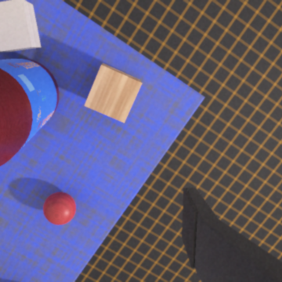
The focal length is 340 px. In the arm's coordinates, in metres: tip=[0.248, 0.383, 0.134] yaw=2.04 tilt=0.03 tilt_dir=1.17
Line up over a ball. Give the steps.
Ball: at (59, 208)
Spot straight below the gripper: (96, 119)
Error right in the image ≈ -0.035 m
Error up in the image ≈ -0.081 m
Image right, in the arm's axes = (cos(yaw), sin(yaw)) = (cos(2.04), sin(2.04)) = (-0.452, 0.892)
Image up, in the arm's axes = (-sin(yaw), cos(yaw)) = (-0.892, -0.452)
Move = error right · image right + error up · image up = -0.035 · (-0.452, 0.892) + (-0.081) · (-0.892, -0.452) = (0.088, 0.005) m
Goal = tip + move = (0.248, 0.383) + (0.088, 0.005) = (0.336, 0.388) m
Distance to move = √(0.088² + 0.005²) = 0.088 m
Lined up before the move (within 0.02 m)? 0.088 ≥ 0.02, so no
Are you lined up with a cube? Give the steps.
Cube: at (113, 93)
Spot straight below the gripper: (96, 119)
Error right in the image ≈ 0.017 m
Error up in the image ≈ 0.032 m
Image right, in the arm's axes = (cos(yaw), sin(yaw)) = (cos(2.04), sin(2.04)) = (-0.452, 0.892)
Image up, in the arm's axes = (-sin(yaw), cos(yaw)) = (-0.892, -0.452)
Move = error right · image right + error up · image up = 0.017 · (-0.452, 0.892) + 0.032 · (-0.892, -0.452) = (-0.036, 0.001) m
Goal = tip + move = (0.248, 0.383) + (-0.036, 0.001) = (0.212, 0.384) m
Distance to move = √((-0.036)² + 0.001²) = 0.036 m
Lined up (within 0.02 m)? 0.036 ≥ 0.02, so no
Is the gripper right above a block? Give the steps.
Block: at (9, 26)
Spot straight below the gripper: (96, 119)
Error right in the image ≈ -0.068 m
Error up in the image ≈ 0.086 m
Image right, in the arm's axes = (cos(yaw), sin(yaw)) = (cos(2.04), sin(2.04)) = (-0.452, 0.892)
Image up, in the arm's axes = (-sin(yaw), cos(yaw)) = (-0.892, -0.452)
Move = error right · image right + error up · image up = -0.068 · (-0.452, 0.892) + 0.086 · (-0.892, -0.452) = (-0.046, -0.100) m
Goal = tip + move = (0.248, 0.383) + (-0.046, -0.100) = (0.202, 0.283) m
Distance to move = √((-0.046)² + (-0.100)²) = 0.110 m
Lined up (within 0.02 m)? 0.110 ≥ 0.02, so no
